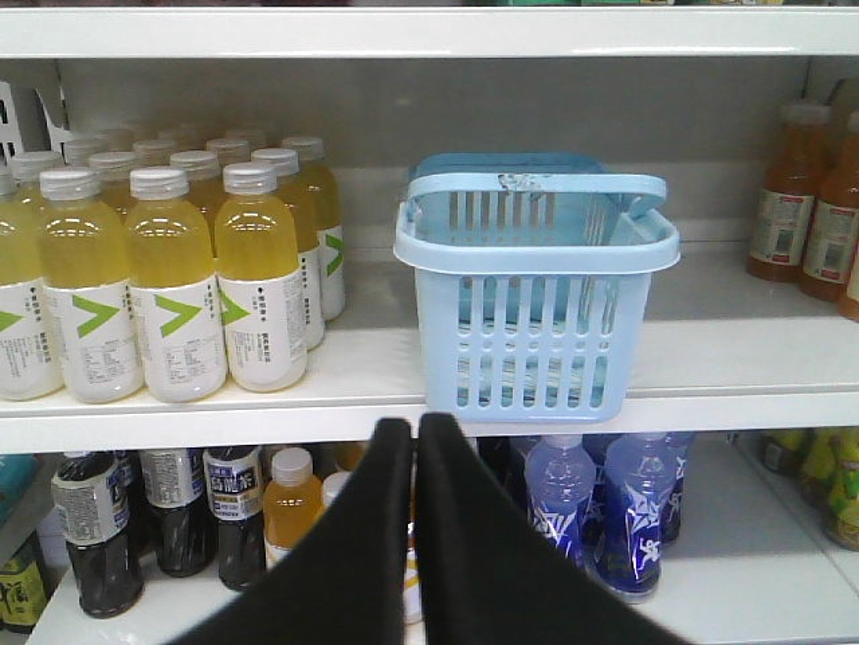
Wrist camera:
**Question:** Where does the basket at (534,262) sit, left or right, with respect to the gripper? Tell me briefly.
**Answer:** The basket at (534,262)? right.

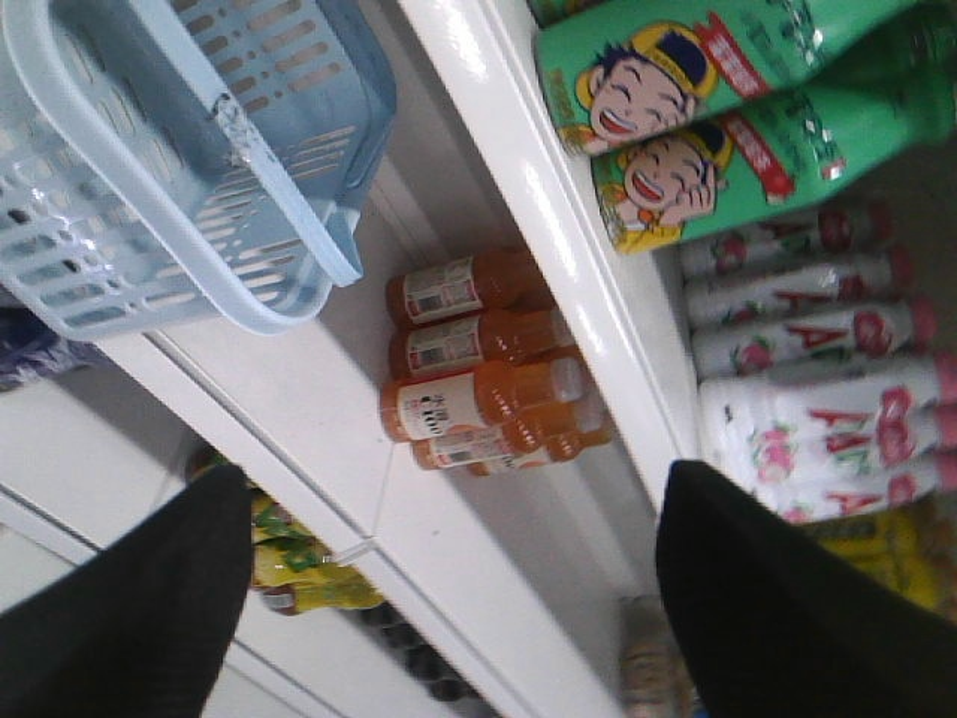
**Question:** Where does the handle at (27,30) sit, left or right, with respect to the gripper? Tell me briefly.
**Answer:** The handle at (27,30)? left.

